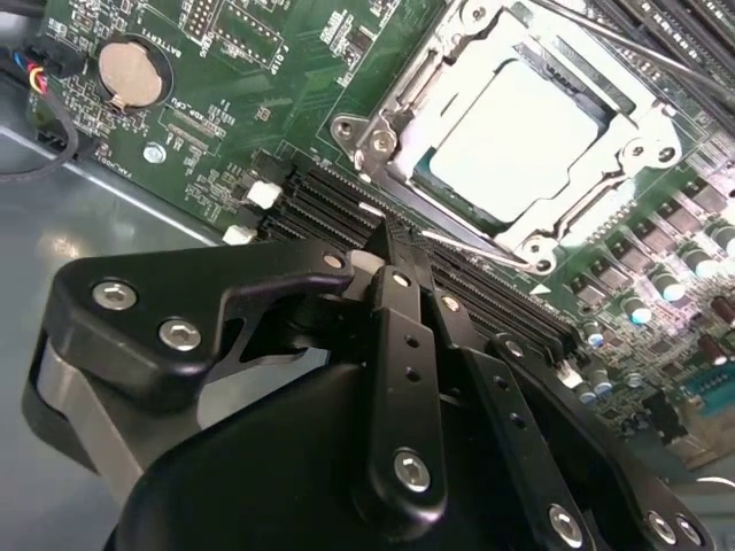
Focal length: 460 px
From the viewpoint of this photo, the thin locking lever located at x=458, y=243 is 177 mm away.
The cpu cover located at x=626, y=155 lies at roughly 147 mm from the camera.
The range from the camera to pixel x=548, y=423 is 101 mm.
The distance between the lens and pixel x=719, y=357 is 187 mm.
In this image, the depth of pixel x=373, y=277 is roughly 123 mm.
